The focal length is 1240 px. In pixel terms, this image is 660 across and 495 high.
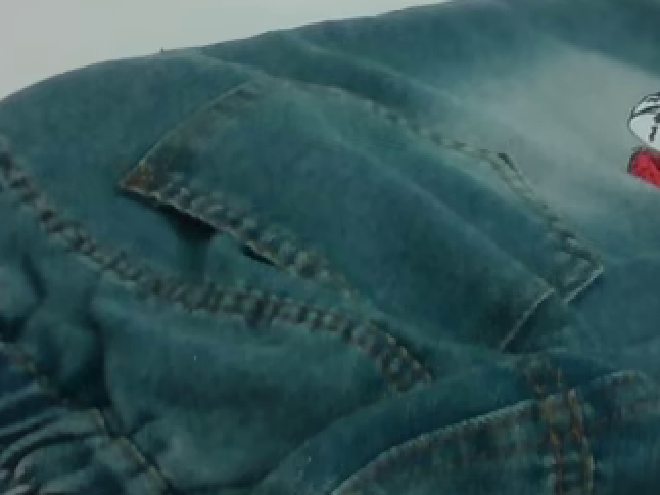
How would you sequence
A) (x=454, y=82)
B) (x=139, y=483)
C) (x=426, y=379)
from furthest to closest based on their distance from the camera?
(x=454, y=82) > (x=426, y=379) > (x=139, y=483)

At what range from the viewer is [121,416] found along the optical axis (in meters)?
0.251

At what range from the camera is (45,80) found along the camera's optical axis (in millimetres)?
374

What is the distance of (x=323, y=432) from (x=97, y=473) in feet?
0.162

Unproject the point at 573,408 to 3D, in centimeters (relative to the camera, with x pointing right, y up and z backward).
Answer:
(5.4, -3.6, -28.1)

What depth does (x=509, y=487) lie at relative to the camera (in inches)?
10.38

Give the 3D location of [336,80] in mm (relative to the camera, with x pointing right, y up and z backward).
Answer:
(2, 57, -431)

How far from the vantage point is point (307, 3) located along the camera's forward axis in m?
0.501

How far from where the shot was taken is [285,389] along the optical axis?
0.888ft

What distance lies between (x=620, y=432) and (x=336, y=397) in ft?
0.214

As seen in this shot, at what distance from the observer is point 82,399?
0.833ft

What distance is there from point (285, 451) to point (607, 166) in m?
0.216

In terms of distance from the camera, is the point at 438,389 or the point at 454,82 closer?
the point at 438,389

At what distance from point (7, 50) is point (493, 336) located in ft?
0.629

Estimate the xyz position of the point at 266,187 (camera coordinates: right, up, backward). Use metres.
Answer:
(-0.018, 0.017, -0.350)

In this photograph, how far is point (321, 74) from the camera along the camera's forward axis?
0.432 meters

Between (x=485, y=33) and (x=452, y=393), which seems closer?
(x=452, y=393)

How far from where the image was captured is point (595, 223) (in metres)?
0.400

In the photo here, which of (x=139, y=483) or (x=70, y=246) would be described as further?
(x=70, y=246)

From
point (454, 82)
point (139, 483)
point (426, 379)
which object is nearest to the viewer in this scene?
point (139, 483)

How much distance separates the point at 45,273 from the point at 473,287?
0.118 m

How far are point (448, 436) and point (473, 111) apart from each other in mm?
200

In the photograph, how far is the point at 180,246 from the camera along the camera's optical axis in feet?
1.061
